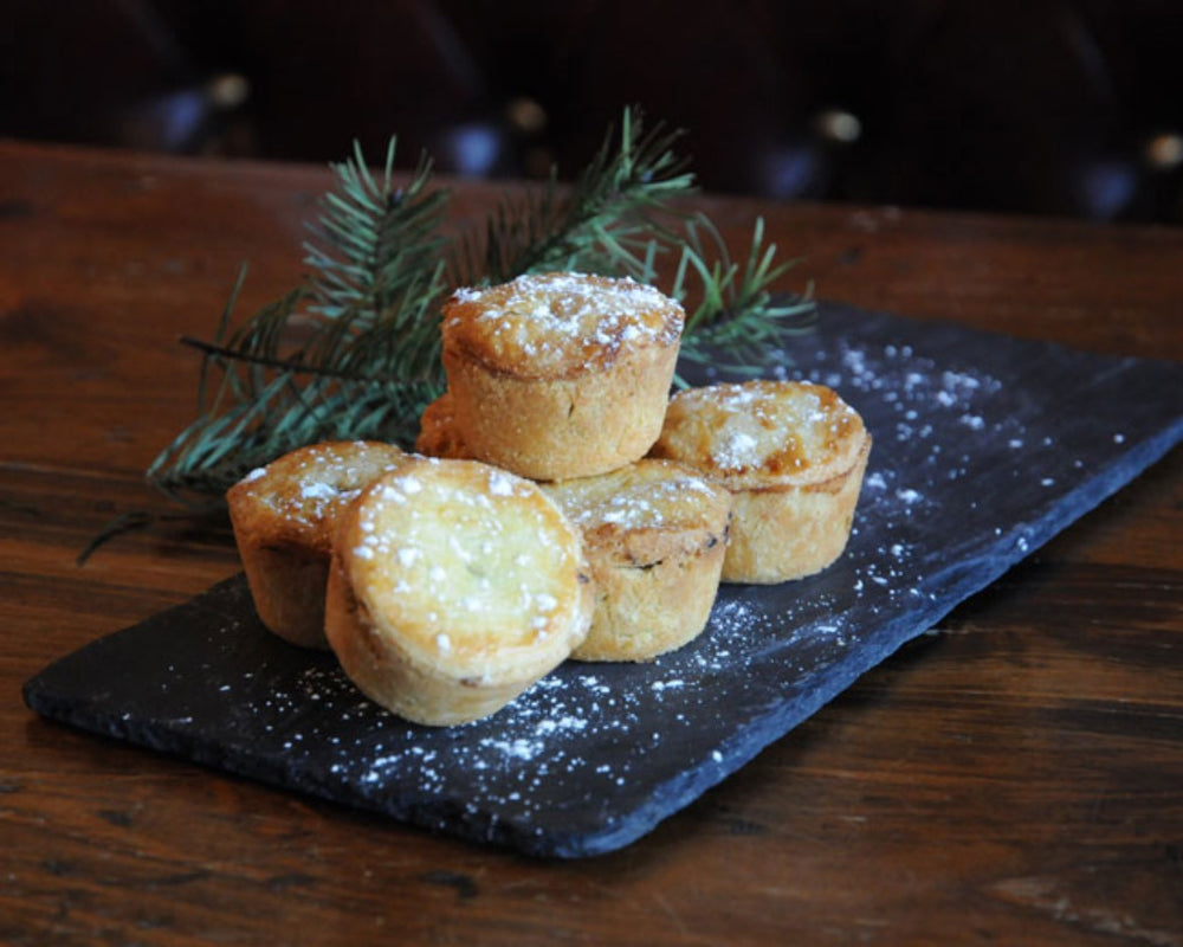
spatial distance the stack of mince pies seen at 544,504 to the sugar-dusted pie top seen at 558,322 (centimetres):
6
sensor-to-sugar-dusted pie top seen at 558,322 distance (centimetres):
63
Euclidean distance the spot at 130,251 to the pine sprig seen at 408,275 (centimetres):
27
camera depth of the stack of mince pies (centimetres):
59
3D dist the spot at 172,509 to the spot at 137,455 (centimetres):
5
